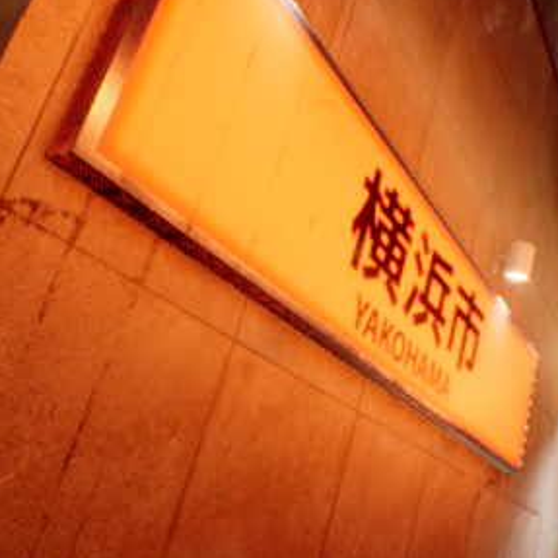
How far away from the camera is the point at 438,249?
5.48 meters

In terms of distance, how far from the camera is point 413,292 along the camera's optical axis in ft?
16.8

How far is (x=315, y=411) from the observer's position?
4.37 metres

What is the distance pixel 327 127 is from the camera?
4.15 metres

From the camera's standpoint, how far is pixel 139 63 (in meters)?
3.02

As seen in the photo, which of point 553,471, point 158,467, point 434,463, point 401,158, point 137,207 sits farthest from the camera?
point 553,471

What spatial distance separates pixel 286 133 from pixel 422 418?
3164 mm

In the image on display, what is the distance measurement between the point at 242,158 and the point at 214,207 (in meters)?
0.35

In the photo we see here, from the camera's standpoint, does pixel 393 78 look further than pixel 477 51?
No

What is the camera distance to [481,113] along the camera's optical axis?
674cm

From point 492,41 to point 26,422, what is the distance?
6.37 m

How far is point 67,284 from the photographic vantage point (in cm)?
294

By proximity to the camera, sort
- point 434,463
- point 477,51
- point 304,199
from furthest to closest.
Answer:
1. point 477,51
2. point 434,463
3. point 304,199

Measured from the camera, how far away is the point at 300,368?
4236 millimetres

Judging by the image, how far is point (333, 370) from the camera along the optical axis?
454cm

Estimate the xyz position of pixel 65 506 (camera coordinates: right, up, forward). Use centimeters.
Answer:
(-94, -104, 290)

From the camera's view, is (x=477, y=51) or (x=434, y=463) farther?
(x=477, y=51)

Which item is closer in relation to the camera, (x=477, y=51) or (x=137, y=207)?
(x=137, y=207)

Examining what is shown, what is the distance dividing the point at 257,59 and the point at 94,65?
0.98 m

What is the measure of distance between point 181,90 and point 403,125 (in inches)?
105

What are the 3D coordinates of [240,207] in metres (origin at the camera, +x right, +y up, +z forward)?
(-0.19, 0.38, 3.51)

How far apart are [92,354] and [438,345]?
11.1 ft

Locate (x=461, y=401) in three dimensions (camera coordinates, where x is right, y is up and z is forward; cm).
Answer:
(184, -123, 594)
